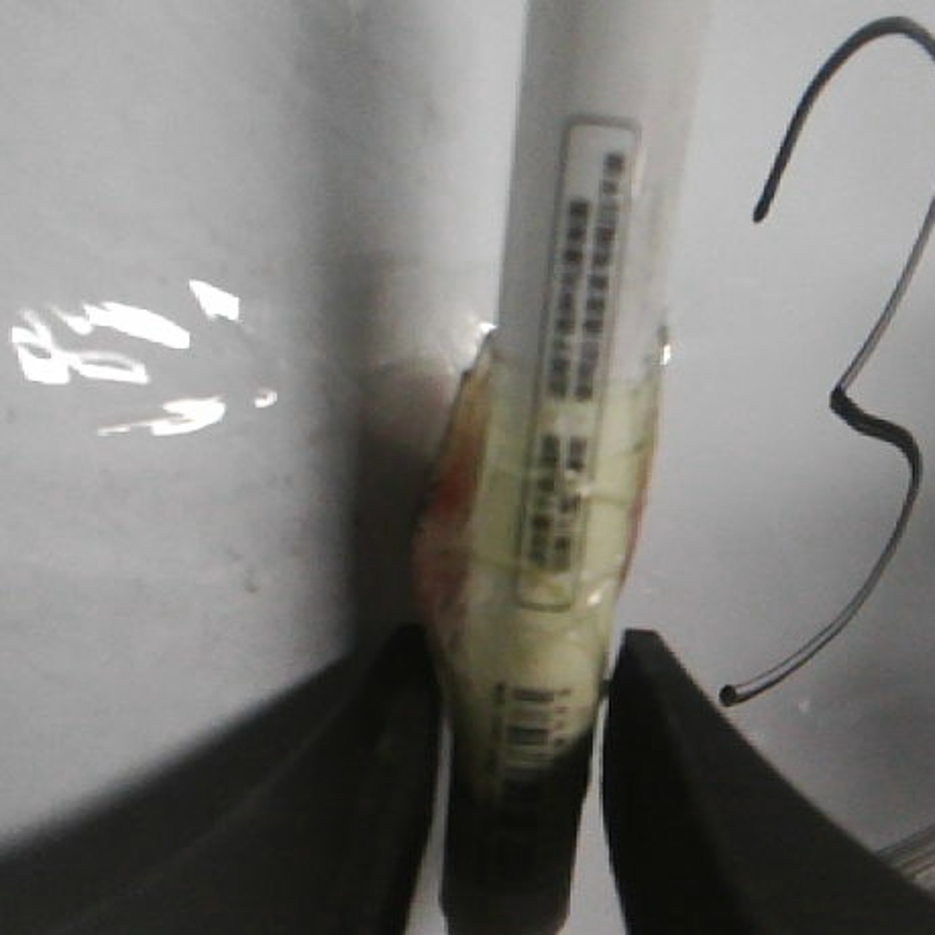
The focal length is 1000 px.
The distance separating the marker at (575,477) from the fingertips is 1.8 inches.
